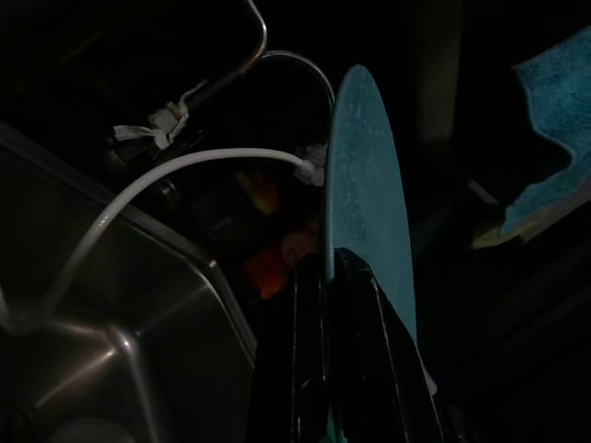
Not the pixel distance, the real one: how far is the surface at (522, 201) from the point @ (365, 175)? Straight line: 39.6 cm.
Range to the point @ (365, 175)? About 18.8 cm from the camera.
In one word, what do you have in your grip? Plate
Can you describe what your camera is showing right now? The view is very dark, with a metal sink at the lower left and a pale hose curving above it. My black gripper reaches in from the bottom edge around a thin blue-green plate seen at a steep angle. Part of a blue cloth shows at the upper right, and some dim orange and yellow shapes lie in the shadows.
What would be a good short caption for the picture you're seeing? Gripper holding a plate by a dark sink
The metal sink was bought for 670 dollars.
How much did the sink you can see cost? The sink cost 670 dollars.
